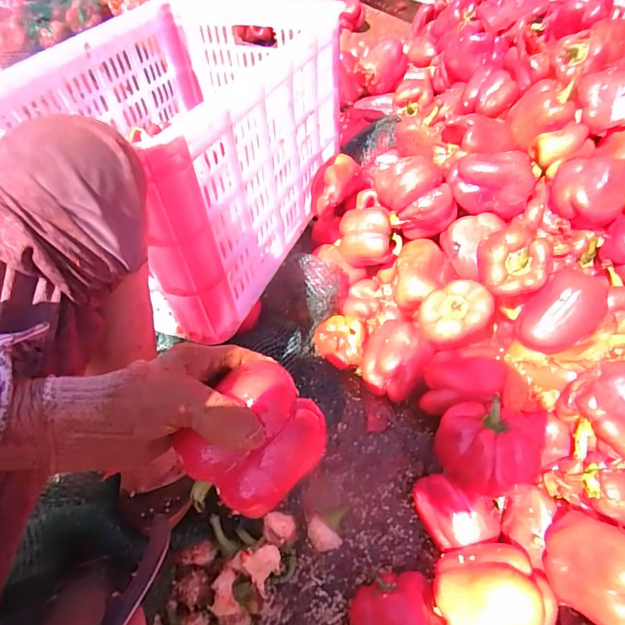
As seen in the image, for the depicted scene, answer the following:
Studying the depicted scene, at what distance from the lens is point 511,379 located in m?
0.572

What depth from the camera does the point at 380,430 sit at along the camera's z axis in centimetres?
62.1

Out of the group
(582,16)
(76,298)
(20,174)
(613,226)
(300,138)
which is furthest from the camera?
(582,16)

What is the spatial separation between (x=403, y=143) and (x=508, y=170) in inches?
10.77

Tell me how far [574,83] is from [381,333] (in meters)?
0.461

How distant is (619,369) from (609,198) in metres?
0.227

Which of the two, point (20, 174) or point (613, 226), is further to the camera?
point (613, 226)

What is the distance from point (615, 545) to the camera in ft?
1.286

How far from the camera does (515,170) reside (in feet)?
1.887

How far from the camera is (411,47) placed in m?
1.034

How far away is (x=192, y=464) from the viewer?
274 mm

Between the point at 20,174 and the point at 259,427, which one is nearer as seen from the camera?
the point at 259,427

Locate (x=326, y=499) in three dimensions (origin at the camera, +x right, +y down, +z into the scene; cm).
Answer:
(1.9, 25.2, 57.8)

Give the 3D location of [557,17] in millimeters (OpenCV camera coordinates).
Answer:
(443, -535, 779)

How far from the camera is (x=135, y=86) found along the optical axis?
76.1cm

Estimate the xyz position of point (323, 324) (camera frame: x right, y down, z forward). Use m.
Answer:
(0.017, 0.018, 0.670)

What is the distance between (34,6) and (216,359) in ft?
3.257

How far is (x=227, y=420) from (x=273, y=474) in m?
0.049

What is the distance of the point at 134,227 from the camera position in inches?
13.62

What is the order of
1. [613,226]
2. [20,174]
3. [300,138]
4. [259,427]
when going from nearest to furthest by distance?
[259,427] < [20,174] < [613,226] < [300,138]

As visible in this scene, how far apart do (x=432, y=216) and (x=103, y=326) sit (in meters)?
0.454

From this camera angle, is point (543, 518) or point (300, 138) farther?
point (300, 138)

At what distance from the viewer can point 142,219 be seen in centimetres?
35.2
